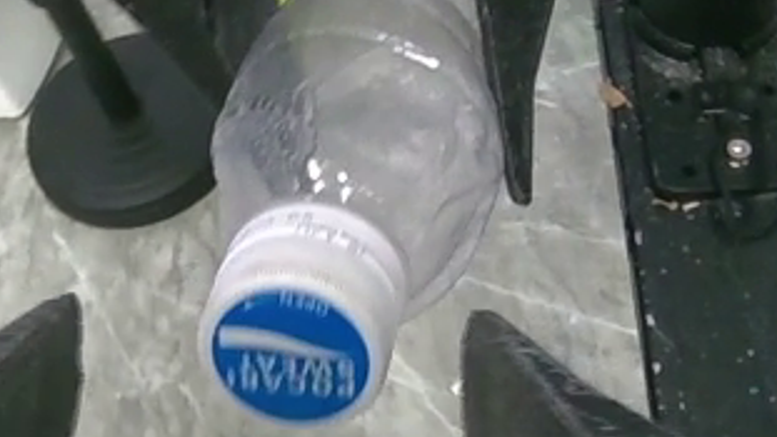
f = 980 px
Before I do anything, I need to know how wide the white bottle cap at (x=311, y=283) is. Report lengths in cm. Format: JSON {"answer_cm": 2.8}
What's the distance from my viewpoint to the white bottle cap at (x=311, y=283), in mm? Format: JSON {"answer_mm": 142}
